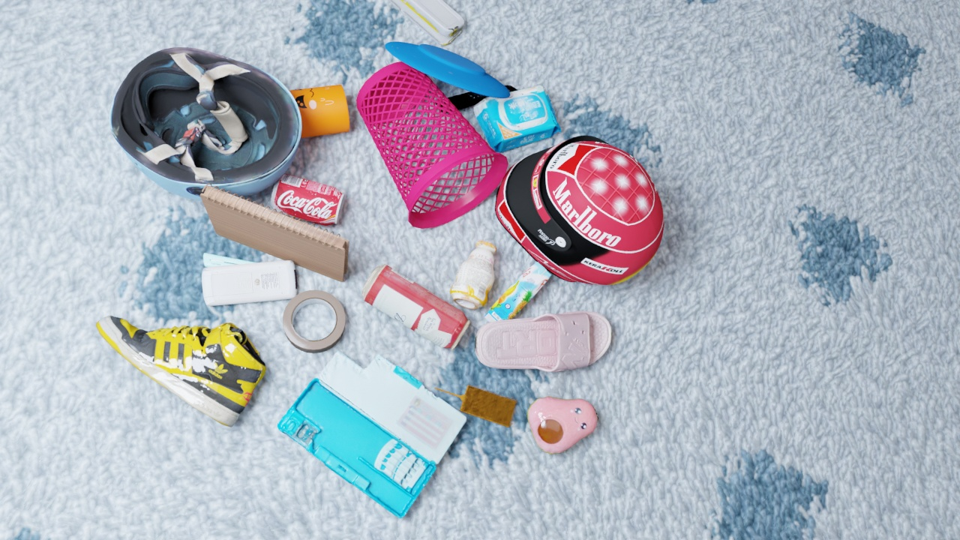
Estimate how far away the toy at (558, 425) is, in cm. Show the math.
Edges: (528, 421), (597, 421)
Real size across the line of sight ≈ 10.9 cm
Apparent size = 597 - 528 = 69 px
Focal length ≈ 690 px
Distance from the camera = focal length × real size / apparent size = 690 × 10.9 / 69 = 109.0 cm
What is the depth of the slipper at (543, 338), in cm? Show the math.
Edges: (475, 347), (611, 339)
Real size across the line of sight ≈ 21.6 cm
Apparent size = √((611 - 475)² + (347 - 339)²) = 136 px
Distance from the camera = focal length × real size / apparent size = 690 × 21.6 / 136 = 109.6 cm
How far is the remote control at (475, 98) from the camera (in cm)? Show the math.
Edges: (452, 104), (514, 87)
Real size across the line of sight ≈ 11.5 cm
Apparent size = √((514 - 452)² + (104 - 87)²) = 64 px
Distance from the camera = focal length × real size / apparent size = 690 × 11.5 / 64 = 124.0 cm
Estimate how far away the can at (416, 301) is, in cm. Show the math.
Edges: (368, 277), (463, 335)
Real size across the line of sight ≈ 17.5 cm
Apparent size = √((463 - 368)² + (335 - 277)²) = 111 px
Distance from the camera = focal length × real size / apparent size = 690 × 17.5 / 111 = 108.8 cm
